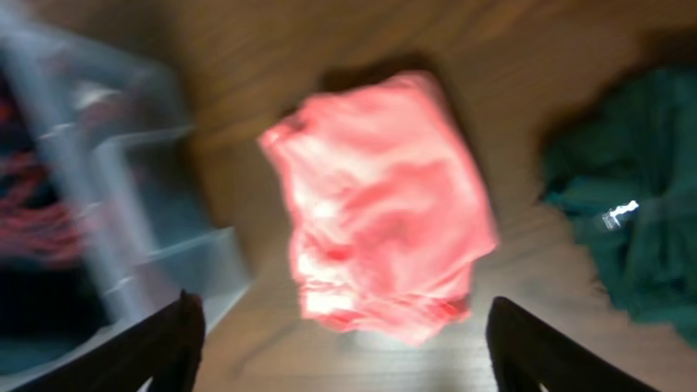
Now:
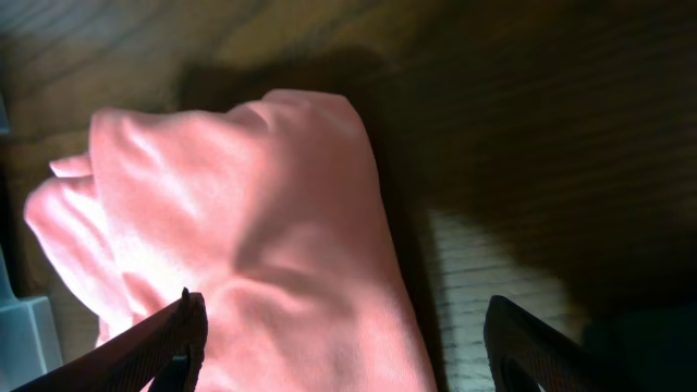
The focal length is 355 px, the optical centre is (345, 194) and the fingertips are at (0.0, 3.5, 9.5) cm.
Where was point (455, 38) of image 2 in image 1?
[470, 38]
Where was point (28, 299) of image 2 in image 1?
[222, 228]
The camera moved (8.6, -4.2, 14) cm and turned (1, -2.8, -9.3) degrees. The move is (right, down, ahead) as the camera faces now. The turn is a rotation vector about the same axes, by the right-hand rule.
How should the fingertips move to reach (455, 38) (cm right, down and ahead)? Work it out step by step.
In image 1: (470, 38)
Lens distortion: too large to triangulate
Estimated depth ~ 11.2 cm
Right of the camera = (x - centre x) * depth / focal length = (455 - 345) * 11.2 / 355 = 3.5 cm
Down from the camera = (y - centre y) * depth / focal length = (38 - 194) * 11.2 / 355 = -4.9 cm
From the fingertips = (right, down, depth) - fingertips = (3.5, -4.9, 11.2) - (0.0, 3.5, 9.5) = (3.5, -8.4, 1.7) cm
Between the fingers? no
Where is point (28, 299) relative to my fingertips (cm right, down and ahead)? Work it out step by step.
In image 1: (222, 228)
Lens distortion: small
With the camera's turn undone = (222, 228) rotated by (-1, 2.8, 9.3) degrees = (237, 215)
Shift in x = 237 - 28 = 209 px
Pixels from centre = 237 - 345 = -108 px
Depth = (focal length * move right - pixels from centre * move ahead) / shift = (355 * 8.6 - (-108) * 14) / 209 = (3053 - (-1512)) / 209 = 4565 / 209 = 21.8 cm
Right of the camera ~ -19.7 cm
Down from the camera ~ 6.6 cm
From the fingertips = (right, down, depth) - fingertips = (-19.7, 6.6, 21.8) - (0.0, 3.5, 9.5) = (-19.7, 3.1, 12.3) cm
Between the fingers? no
